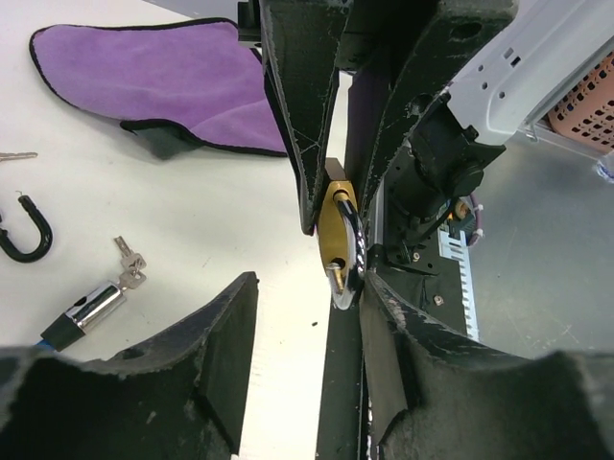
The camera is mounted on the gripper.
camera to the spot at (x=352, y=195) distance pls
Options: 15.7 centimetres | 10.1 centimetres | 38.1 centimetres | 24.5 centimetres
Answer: 15.7 centimetres
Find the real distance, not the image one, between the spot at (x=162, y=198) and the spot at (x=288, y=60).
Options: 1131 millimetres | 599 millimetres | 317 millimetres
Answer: 317 millimetres
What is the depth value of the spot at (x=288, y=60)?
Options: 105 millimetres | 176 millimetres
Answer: 105 millimetres
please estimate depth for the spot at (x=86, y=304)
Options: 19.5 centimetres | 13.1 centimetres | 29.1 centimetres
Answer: 29.1 centimetres
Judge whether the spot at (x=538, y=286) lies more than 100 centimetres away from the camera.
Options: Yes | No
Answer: No
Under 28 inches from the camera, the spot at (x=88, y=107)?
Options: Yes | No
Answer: Yes
